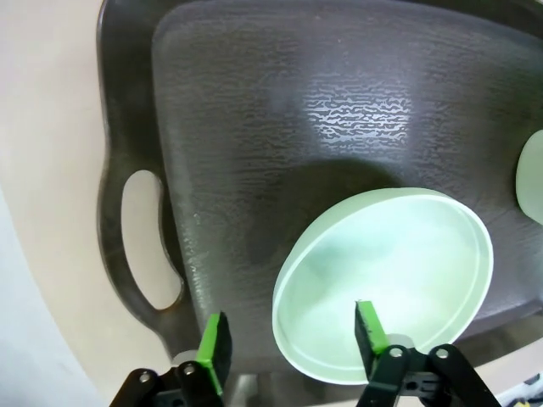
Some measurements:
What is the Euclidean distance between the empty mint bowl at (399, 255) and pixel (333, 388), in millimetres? about 126 millimeters
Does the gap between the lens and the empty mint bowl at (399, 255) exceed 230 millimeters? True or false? false
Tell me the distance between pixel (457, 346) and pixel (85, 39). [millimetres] about 355 millimeters
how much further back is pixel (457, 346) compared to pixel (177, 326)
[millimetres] about 35 millimeters
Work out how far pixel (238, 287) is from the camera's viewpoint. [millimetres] about 188 millimeters
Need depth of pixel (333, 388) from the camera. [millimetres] about 209 millimeters
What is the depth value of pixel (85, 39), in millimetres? about 131 millimeters
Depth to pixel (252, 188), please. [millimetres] about 165 millimeters
